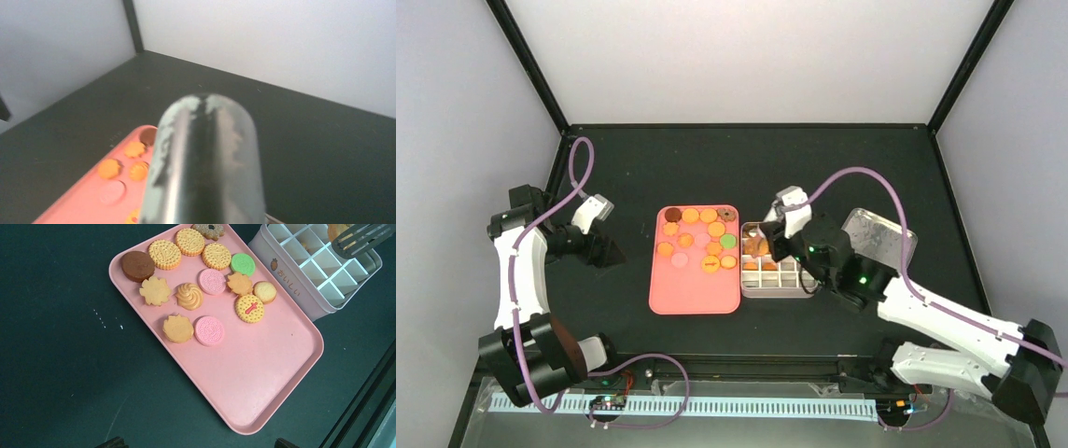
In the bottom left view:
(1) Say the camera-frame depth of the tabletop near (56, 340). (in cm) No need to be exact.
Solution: 24 centimetres.
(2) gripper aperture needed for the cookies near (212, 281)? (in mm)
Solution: 44 millimetres.
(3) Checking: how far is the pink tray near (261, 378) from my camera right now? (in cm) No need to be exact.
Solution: 30 centimetres.
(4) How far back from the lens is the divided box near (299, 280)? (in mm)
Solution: 318 millimetres.
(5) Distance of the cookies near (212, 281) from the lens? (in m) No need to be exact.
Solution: 0.31 metres.
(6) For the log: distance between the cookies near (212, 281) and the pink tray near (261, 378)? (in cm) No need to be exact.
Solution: 16 centimetres.
